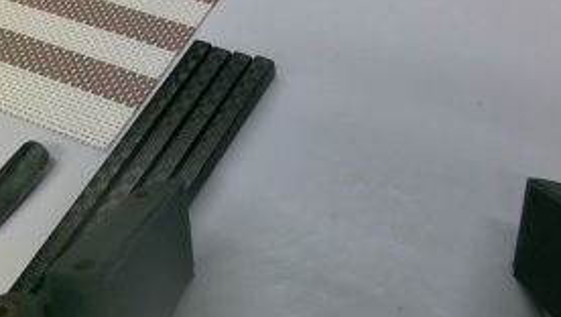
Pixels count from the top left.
What is the Euclidean distance between the point at column 348, row 267 and the black chopsticks at column 179, row 137? Round it. Spell it out. Answer: Five centimetres.
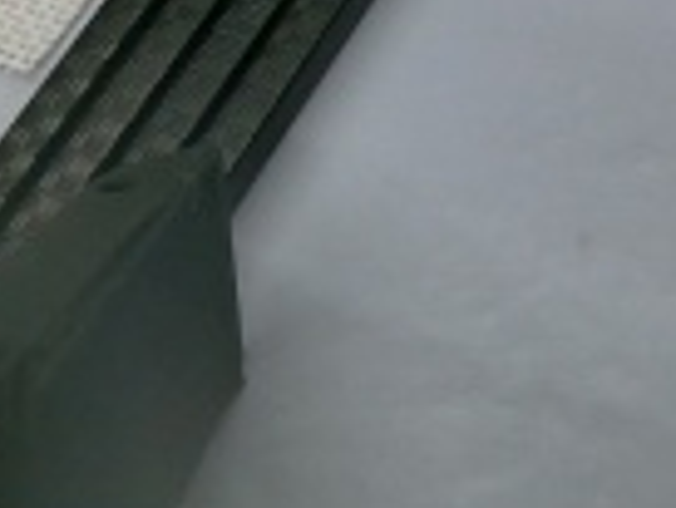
What is the Euclidean distance between the black chopsticks at column 239, row 22 and the point at column 347, row 263? Round it. Spell it out. Answer: Three centimetres.
